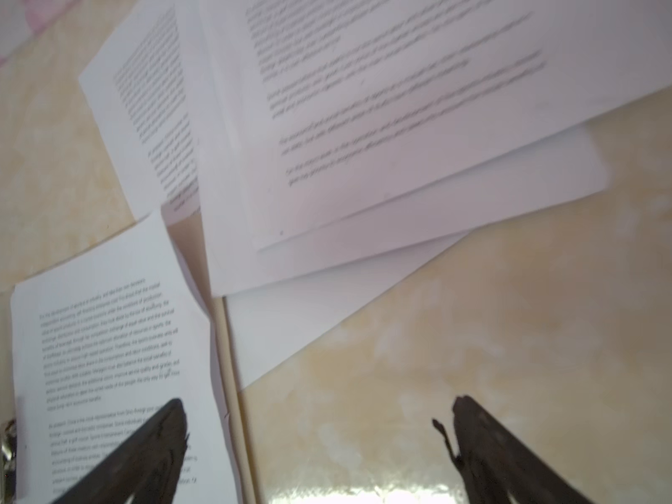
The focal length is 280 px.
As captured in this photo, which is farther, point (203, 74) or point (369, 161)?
point (203, 74)

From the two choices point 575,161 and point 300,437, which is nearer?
point 575,161

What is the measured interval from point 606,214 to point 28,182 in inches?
17.12

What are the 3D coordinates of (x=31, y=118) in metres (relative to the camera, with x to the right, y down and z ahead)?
(-0.300, -0.124, 0.258)

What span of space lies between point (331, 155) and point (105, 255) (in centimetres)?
19.4

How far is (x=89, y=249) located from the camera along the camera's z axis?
0.725ft

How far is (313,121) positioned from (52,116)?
0.884 feet

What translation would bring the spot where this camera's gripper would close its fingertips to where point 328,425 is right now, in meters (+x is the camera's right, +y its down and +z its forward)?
(0.003, 0.041, 0.064)

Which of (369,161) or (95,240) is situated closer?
(369,161)

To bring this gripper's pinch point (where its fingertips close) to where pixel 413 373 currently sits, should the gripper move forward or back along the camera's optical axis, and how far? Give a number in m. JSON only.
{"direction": "forward", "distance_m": 0.055}

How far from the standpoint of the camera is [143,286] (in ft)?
0.652

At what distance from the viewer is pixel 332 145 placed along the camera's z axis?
16.9cm

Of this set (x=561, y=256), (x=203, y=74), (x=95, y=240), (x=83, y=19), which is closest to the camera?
(x=561, y=256)

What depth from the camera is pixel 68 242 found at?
9.02 inches

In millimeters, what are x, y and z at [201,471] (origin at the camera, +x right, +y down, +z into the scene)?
(-87, 132, 175)

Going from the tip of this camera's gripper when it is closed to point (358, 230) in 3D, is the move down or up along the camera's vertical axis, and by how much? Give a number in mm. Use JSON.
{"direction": "up", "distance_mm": 62}

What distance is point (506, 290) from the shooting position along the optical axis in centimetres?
14.1

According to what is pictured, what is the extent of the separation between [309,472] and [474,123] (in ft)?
0.651

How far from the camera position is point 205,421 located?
6.93 inches

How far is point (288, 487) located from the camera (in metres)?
0.161

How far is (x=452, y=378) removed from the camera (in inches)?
5.66

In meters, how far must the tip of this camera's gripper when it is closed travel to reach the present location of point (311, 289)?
0.079

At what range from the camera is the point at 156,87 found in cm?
21.3

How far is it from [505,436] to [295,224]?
0.132m

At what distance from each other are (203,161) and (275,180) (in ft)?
0.196

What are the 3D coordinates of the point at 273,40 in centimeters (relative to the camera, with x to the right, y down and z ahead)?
(-4.2, -13.2, 18.6)

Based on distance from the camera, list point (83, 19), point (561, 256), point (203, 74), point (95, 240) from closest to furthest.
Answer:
point (561, 256) → point (203, 74) → point (95, 240) → point (83, 19)
